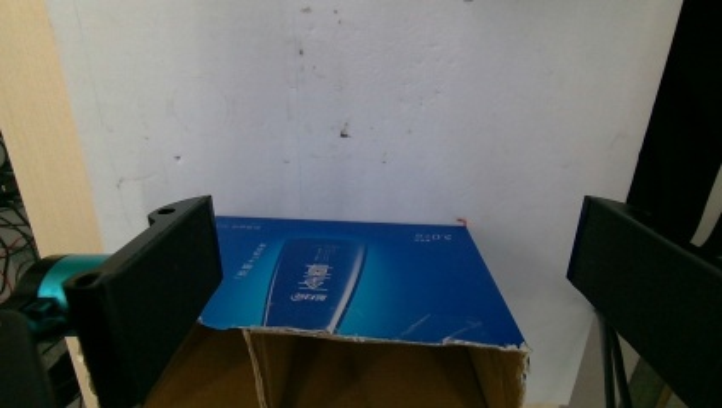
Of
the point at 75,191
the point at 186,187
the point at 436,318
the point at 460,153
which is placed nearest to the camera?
the point at 436,318

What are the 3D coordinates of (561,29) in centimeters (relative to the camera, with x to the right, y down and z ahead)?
(15.7, -13.8, 28.9)

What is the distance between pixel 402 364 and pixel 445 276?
9.6 centimetres

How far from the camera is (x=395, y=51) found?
0.299 m

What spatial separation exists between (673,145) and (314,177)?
14.34 inches

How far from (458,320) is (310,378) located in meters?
0.140

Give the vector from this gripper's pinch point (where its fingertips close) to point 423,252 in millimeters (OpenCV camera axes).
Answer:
(39, 31, 177)

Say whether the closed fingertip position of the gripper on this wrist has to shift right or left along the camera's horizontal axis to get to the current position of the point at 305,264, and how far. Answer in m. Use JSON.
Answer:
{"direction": "left", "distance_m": 0.050}

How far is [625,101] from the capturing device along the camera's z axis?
11.98 inches

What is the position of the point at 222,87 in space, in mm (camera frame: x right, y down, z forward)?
(-119, -100, 315)

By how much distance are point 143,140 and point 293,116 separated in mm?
141

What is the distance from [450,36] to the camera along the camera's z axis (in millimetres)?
294

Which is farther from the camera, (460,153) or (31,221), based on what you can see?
(31,221)

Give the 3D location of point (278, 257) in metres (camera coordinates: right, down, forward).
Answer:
(-0.061, 0.040, 0.274)

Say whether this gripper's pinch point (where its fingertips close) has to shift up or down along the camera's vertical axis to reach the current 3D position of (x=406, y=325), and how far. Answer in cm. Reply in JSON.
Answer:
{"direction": "down", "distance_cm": 6.0}

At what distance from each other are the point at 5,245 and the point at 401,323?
151.4cm

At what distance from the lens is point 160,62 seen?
0.310 meters

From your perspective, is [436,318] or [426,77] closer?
[436,318]

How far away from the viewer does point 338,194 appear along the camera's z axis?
34.2 centimetres

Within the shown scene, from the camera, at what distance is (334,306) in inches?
8.60

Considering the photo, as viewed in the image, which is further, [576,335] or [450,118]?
[576,335]

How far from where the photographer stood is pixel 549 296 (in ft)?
1.213

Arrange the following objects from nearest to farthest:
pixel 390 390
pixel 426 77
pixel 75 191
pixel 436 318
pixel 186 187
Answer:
pixel 436 318 < pixel 390 390 < pixel 426 77 < pixel 186 187 < pixel 75 191

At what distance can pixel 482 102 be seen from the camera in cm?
31.0

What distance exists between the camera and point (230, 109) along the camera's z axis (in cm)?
32.1

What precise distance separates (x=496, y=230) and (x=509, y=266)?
0.137ft

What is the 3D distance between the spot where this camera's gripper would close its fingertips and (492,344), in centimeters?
12.0
